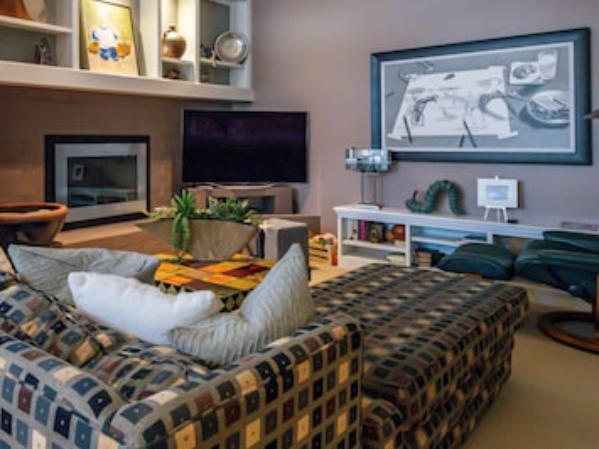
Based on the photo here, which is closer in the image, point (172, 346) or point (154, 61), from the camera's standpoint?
point (172, 346)

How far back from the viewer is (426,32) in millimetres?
4665

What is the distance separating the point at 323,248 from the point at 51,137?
8.41 feet

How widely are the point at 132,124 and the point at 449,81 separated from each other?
2723mm

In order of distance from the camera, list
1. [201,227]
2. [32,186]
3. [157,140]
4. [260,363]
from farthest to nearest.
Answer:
[157,140] → [32,186] → [201,227] → [260,363]

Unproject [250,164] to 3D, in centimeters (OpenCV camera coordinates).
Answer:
(-48, -58, 523)

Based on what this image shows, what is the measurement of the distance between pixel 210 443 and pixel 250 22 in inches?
205

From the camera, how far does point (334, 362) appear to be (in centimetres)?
131

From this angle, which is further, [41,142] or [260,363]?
[41,142]

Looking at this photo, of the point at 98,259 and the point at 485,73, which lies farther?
the point at 485,73

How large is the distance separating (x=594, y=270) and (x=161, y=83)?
3.25 m

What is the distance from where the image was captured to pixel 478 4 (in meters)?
4.42

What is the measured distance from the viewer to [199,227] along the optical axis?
2695 millimetres

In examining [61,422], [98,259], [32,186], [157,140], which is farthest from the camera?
[157,140]

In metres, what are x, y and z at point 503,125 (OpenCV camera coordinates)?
(1.52, -0.77, 4.45)

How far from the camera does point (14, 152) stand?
377cm

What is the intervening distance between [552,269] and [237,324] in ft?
8.34

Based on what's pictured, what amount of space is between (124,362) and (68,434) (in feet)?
0.82

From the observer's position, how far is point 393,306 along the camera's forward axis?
7.89ft

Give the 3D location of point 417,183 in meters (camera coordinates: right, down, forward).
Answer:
(0.97, -0.37, 4.87)

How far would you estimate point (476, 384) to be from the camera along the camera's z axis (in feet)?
7.54

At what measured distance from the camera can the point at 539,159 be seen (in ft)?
14.3

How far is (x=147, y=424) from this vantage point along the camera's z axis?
2.82ft
